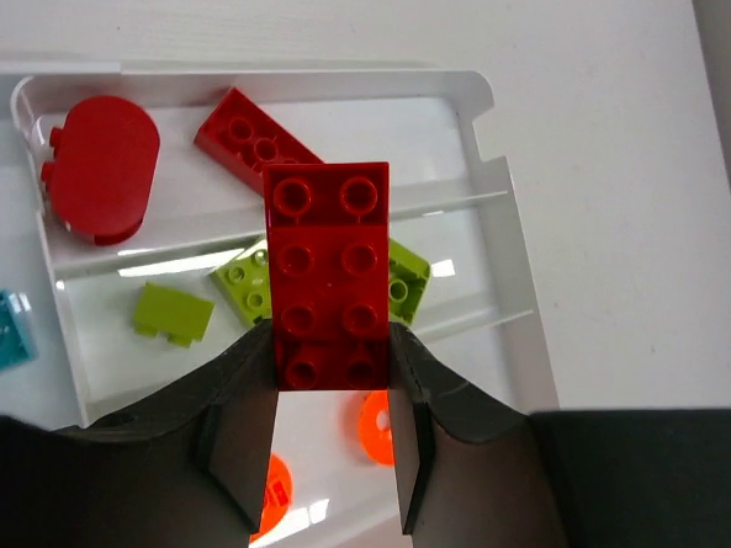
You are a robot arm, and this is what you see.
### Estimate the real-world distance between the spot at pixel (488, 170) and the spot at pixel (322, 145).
Roughly 11.5 centimeters

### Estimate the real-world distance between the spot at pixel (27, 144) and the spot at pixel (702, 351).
Roughly 54.9 centimeters

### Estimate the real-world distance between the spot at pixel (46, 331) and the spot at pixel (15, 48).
Roughly 13.5 centimeters

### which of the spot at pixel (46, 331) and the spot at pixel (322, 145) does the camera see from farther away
The spot at pixel (322, 145)

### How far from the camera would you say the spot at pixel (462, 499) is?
Roughly 5.9 centimeters

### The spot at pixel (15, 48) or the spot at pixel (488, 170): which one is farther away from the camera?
The spot at pixel (488, 170)

